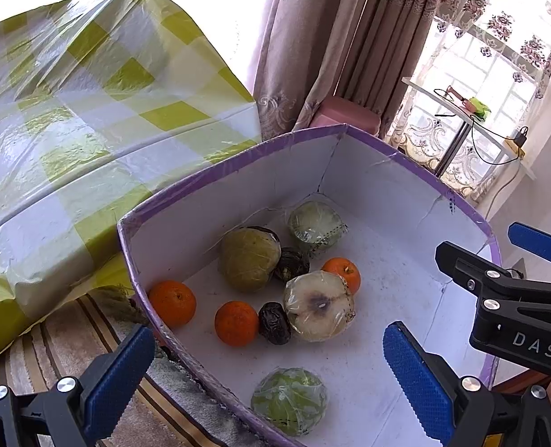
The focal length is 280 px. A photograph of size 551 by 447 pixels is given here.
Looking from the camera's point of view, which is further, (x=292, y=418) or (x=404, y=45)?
(x=404, y=45)

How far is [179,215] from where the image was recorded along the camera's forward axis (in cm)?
19.5

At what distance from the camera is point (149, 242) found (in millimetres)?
179

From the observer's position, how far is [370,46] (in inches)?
46.58

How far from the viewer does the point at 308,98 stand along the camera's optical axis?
1.033m

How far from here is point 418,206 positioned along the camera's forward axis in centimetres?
32.7

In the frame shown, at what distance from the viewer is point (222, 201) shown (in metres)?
0.235

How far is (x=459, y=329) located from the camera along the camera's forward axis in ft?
0.721

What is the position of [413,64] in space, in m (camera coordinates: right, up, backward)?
(0.702, 0.833, -1.121)

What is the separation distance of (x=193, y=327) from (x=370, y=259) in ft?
0.747

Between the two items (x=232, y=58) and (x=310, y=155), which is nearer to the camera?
(x=310, y=155)

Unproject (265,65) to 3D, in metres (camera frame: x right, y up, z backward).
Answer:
(-0.034, 0.621, -0.953)

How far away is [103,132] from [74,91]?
155mm

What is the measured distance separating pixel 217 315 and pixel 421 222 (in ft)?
0.914

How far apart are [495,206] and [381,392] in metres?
1.341

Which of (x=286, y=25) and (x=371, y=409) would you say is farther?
(x=286, y=25)

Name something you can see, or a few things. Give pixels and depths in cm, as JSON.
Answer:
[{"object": "yellow-and-white checked wrapped package", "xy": [44, 154], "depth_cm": 17.9}, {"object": "striped cloth", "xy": [178, 422], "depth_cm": 9.9}]

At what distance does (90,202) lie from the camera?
0.156m
